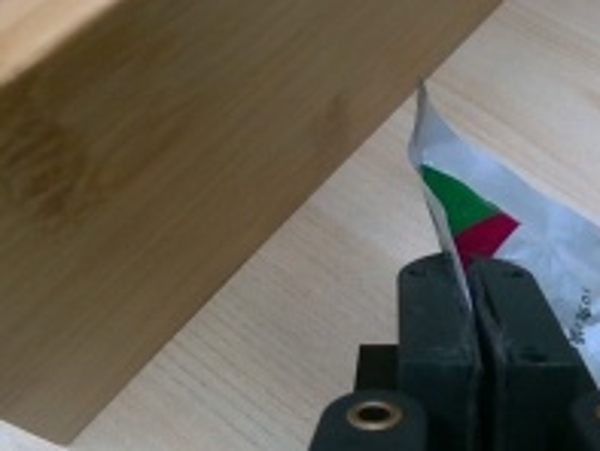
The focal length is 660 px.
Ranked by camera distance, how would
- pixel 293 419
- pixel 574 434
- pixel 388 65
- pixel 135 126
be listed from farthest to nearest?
pixel 388 65
pixel 293 419
pixel 135 126
pixel 574 434

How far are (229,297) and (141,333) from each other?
21mm

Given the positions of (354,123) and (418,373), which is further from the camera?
(354,123)

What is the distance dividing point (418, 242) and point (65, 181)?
7.8 cm

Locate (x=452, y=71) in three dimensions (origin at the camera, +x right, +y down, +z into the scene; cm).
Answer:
(4.0, -4.0, 17.2)

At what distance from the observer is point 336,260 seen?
0.148 metres

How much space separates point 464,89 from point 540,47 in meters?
0.026

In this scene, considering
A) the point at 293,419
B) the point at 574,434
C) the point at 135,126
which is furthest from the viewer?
the point at 293,419

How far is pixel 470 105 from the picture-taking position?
6.53 inches

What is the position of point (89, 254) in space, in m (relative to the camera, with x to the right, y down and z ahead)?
(-0.032, 0.005, 0.109)

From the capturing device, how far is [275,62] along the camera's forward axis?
11.9 cm

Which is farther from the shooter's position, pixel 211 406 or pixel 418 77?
pixel 418 77

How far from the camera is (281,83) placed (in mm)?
124

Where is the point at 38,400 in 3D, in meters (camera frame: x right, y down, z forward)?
(-0.044, 0.030, 0.119)

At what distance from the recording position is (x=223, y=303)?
0.146 meters

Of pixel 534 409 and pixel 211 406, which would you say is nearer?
pixel 534 409

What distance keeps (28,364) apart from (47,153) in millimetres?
39

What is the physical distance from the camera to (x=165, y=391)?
13.8 cm

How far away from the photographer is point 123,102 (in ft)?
0.319

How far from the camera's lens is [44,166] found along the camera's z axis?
93 millimetres

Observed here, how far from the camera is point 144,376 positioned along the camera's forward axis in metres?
0.140

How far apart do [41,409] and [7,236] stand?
0.042m

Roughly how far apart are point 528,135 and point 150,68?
0.323ft
